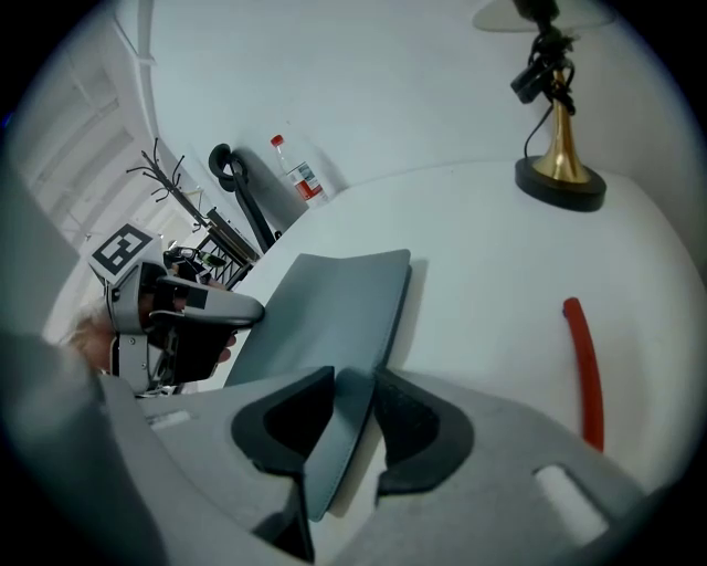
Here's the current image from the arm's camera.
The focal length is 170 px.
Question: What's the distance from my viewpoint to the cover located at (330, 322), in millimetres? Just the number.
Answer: 140

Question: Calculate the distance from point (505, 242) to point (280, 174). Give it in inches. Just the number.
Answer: 29.1

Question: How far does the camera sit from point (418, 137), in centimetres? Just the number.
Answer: 26.2

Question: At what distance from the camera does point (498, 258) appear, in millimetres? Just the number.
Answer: 120

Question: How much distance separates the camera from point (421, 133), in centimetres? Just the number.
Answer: 25.1

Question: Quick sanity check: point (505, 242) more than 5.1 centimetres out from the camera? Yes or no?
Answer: yes

